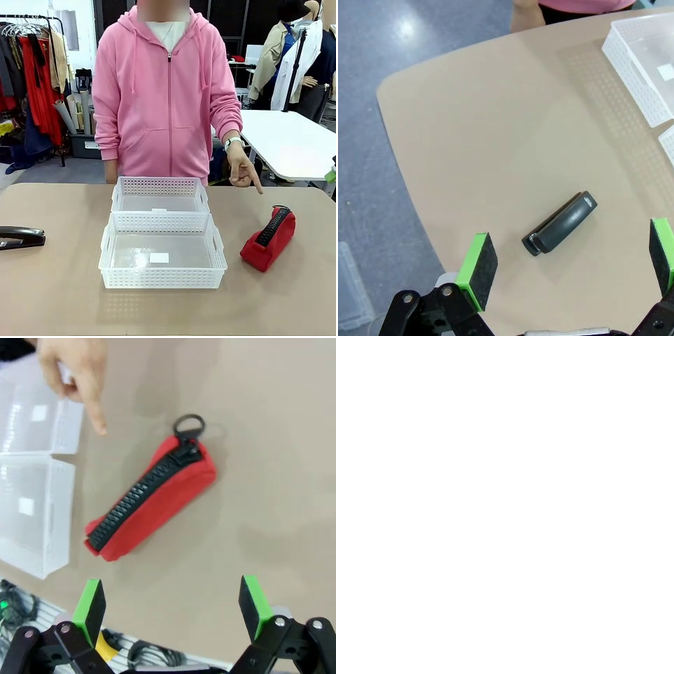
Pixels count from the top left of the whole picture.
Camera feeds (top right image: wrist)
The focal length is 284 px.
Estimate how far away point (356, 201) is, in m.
1.10
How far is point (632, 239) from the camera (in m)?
0.45
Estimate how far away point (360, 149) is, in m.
1.18
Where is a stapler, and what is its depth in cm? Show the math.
Position in the image: (560, 224)
Edge pixels: (529, 251), (593, 198)
Size in pixels = sqrt((593 - 529)**2 + (251 - 198)**2) = 83 px
Real size ~ 12.1 cm
Depth = focal length * real size / size in pixels = 284 * 12.1 / 83 = 41.4 cm
